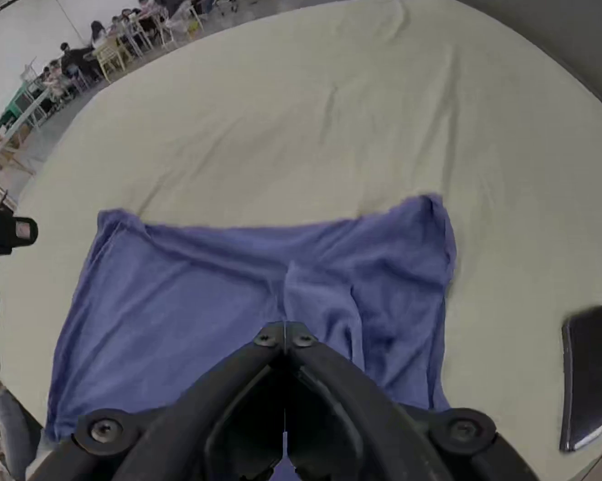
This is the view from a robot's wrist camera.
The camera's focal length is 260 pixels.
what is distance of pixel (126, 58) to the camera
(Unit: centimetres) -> 346.5
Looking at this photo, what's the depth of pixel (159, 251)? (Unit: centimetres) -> 32.8
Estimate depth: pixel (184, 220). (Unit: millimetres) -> 344
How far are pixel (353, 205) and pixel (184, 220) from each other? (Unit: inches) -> 9.2
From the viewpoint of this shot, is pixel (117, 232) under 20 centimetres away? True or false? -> False.
